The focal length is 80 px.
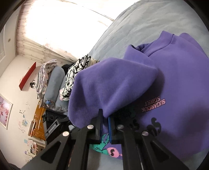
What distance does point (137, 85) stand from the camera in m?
0.108

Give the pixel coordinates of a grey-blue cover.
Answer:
[143, 19]

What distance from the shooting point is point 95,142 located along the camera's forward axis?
0.066 m

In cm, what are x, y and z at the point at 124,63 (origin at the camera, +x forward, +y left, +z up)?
(12.2, -3.2, 4.3)

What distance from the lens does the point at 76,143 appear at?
0.176 feet

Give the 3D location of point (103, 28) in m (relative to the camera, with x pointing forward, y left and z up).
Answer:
(0.957, 0.018, 0.940)

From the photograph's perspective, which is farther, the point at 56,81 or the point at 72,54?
the point at 72,54

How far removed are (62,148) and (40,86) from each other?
3.769 feet

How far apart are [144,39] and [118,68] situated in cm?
23.5

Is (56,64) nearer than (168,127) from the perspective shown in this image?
No

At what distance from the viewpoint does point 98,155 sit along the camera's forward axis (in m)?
0.193

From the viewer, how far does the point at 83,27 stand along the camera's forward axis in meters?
0.935

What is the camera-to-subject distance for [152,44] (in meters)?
0.169

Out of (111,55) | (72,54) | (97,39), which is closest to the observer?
(111,55)

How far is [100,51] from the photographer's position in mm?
652

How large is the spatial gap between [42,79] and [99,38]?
105.8cm

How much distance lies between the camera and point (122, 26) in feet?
1.513

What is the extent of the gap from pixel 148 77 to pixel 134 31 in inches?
14.39
